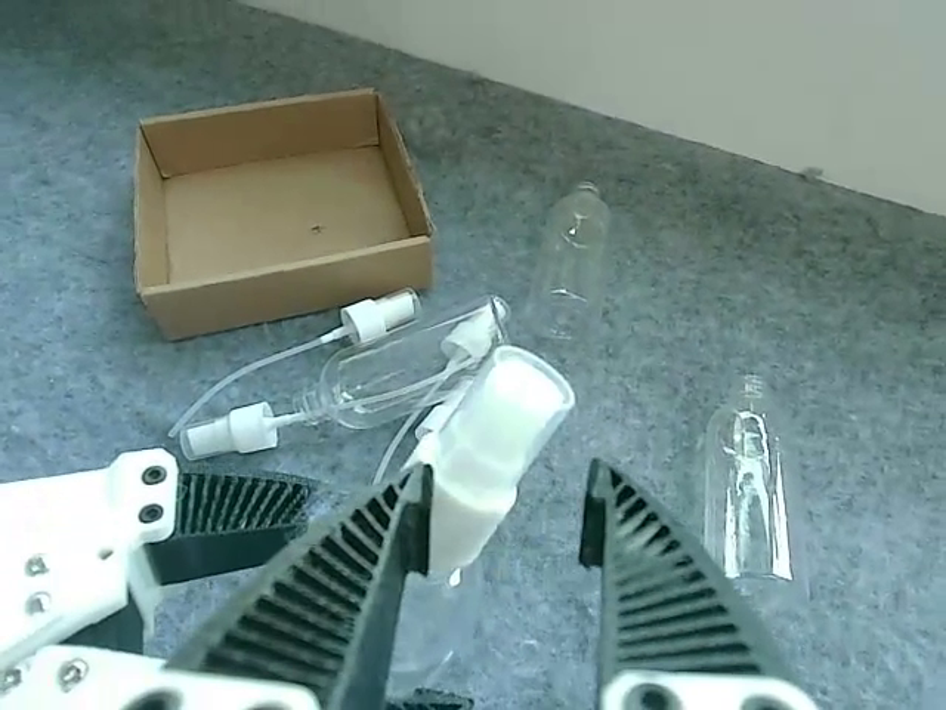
### Distance of the cardboard box at pixel x=281, y=207 relative to the bottle at pixel x=566, y=295? A rough figure will do. Answer in a sentence.
I'd say 191 millimetres.

### the bottle at pixel x=566, y=295, width
A rough figure will do. Tell me briefly.
Approximately 39 millimetres.

